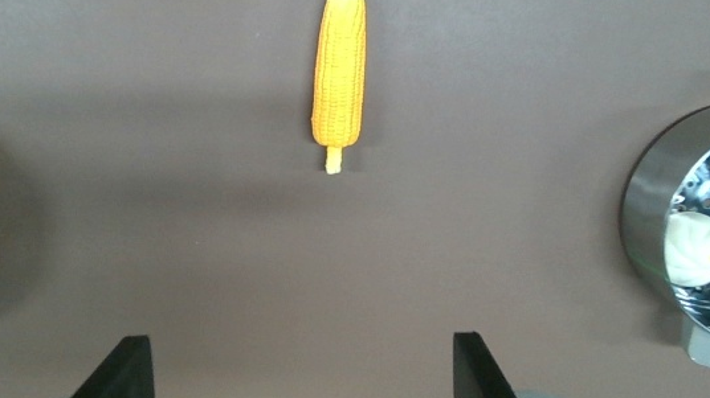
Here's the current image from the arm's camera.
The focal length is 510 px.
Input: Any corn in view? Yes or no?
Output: Yes
